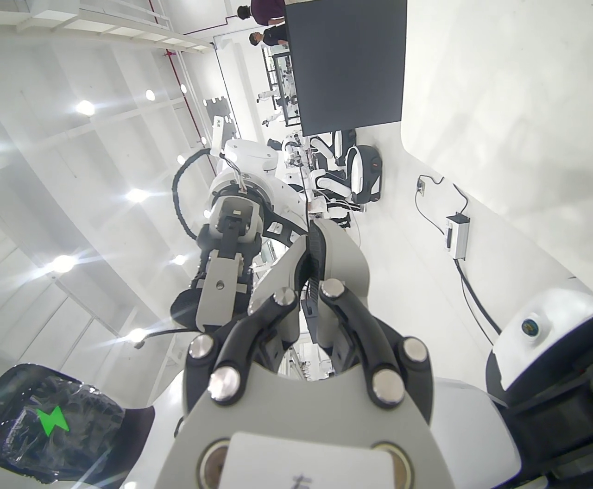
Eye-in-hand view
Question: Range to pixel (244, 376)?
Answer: About 0.060 m.

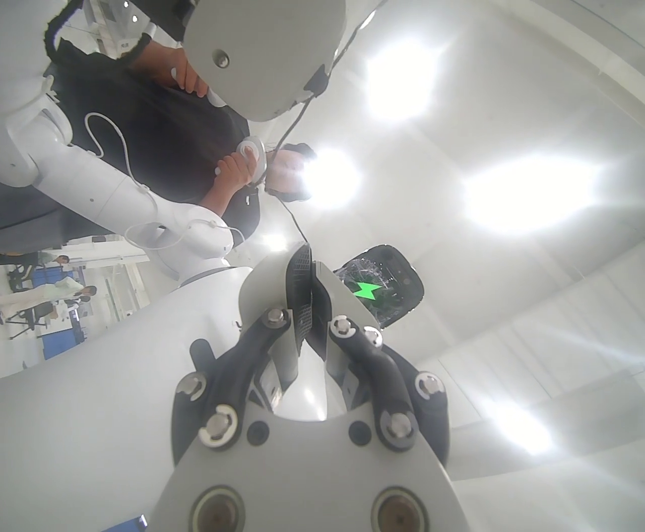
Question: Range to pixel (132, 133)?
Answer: About 0.644 m.

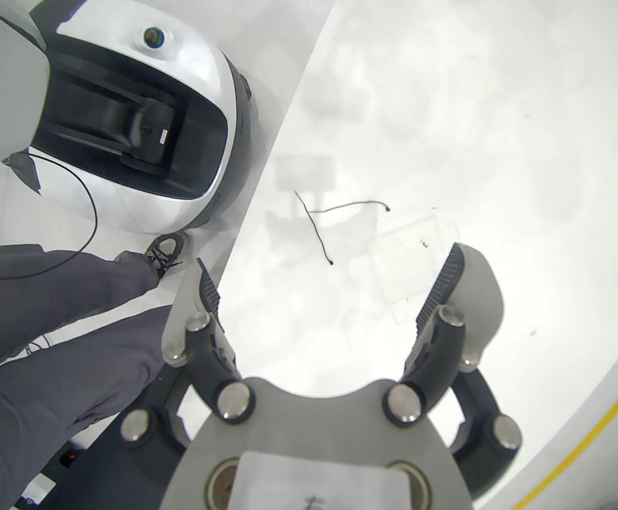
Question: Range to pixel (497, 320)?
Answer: About 0.077 m.

